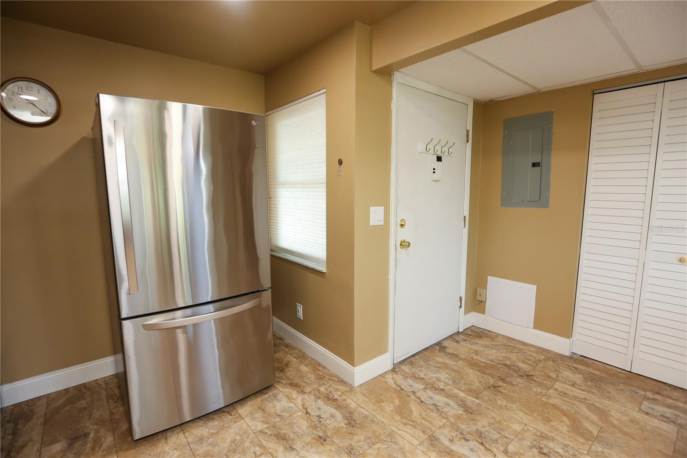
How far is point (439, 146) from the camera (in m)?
2.562
